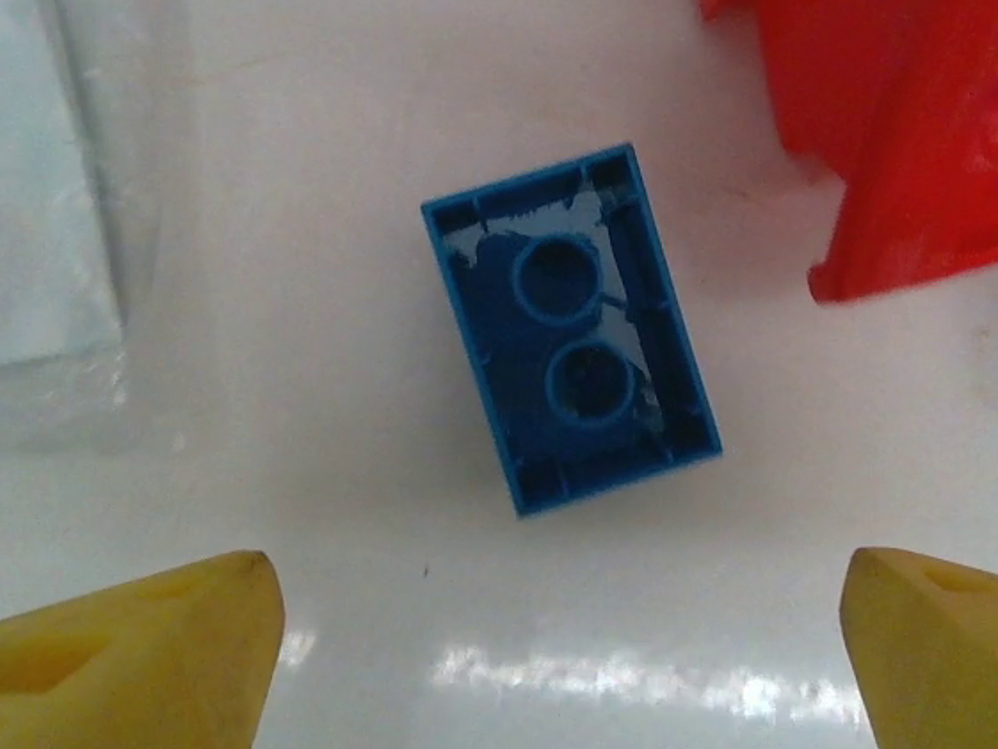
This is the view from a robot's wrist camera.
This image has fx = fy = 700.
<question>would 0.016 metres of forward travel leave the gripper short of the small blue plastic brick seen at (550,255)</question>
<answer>Yes.</answer>
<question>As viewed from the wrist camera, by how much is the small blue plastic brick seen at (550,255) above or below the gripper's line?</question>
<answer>Up 0.036 metres.</answer>
